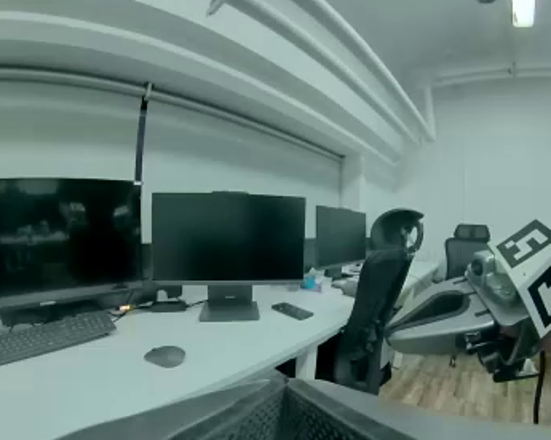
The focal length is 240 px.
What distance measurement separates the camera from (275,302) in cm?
98.0

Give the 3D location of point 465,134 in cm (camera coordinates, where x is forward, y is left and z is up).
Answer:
(232.5, -215.6, 107.2)

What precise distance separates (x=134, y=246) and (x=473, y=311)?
0.86m

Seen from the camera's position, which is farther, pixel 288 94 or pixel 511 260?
pixel 288 94

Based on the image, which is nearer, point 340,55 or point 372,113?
point 340,55

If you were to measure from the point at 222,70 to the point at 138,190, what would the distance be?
853mm

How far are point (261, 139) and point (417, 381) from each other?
207.3 cm

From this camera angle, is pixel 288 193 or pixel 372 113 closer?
pixel 288 193

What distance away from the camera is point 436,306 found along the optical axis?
0.23m

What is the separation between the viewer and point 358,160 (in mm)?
2212

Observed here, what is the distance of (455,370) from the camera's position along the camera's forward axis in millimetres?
1401

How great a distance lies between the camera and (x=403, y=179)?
2.76 meters

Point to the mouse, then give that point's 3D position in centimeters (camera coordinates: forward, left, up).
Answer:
(166, 356), at (49.1, 26.5, -31.7)

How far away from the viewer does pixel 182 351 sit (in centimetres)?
51.4

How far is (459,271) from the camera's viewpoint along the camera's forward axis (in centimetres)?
192.9

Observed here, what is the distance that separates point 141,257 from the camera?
0.75 metres

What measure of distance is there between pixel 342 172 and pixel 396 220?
60.85 inches

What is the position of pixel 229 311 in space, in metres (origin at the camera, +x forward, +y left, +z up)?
(0.831, 0.173, -0.332)
